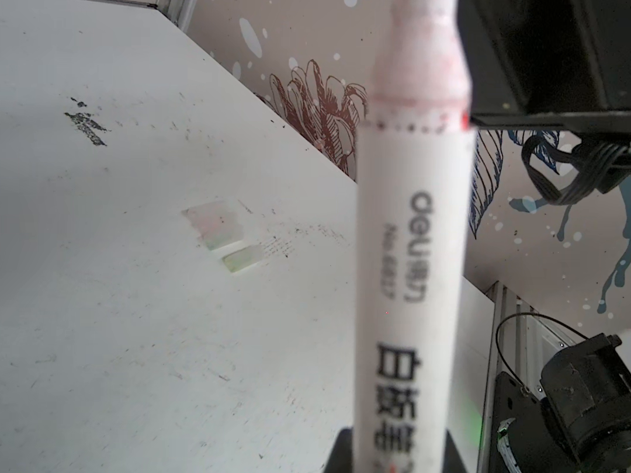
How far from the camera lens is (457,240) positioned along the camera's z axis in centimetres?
4.9

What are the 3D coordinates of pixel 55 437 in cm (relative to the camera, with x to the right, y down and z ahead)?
(-13.7, 10.2, 25.1)

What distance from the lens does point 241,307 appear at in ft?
1.197

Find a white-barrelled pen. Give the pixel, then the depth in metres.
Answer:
(409,253), 0.049 metres

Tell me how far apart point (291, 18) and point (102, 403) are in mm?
579

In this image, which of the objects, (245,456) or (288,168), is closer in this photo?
(245,456)

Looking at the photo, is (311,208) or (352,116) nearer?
(311,208)

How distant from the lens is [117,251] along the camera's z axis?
13.72 inches

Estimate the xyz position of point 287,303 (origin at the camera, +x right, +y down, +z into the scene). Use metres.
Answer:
(-0.023, 0.059, 0.392)

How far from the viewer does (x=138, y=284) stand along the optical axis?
337 millimetres

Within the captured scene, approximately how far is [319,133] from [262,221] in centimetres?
30.2

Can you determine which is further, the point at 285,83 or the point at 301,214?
the point at 285,83

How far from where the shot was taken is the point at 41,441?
9.75 inches

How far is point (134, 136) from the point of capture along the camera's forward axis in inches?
17.68

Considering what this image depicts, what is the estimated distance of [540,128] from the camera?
100 mm

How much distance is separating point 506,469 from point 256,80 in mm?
661

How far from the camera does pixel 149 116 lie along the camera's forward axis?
48.7cm

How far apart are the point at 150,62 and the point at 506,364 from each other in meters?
0.587
